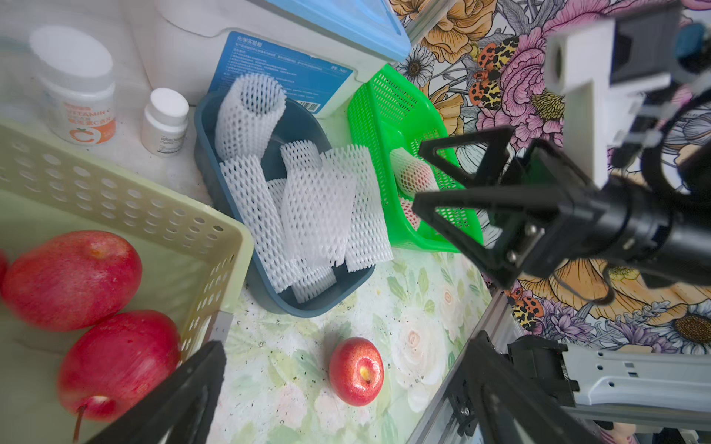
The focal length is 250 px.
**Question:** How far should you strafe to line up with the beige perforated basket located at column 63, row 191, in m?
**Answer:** Left by 0.206m.

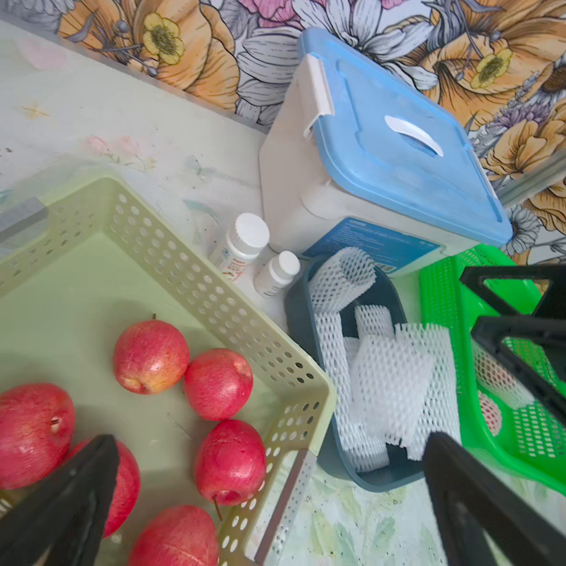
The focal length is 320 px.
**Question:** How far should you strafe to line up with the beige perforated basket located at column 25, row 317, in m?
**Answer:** Left by 0.214m.

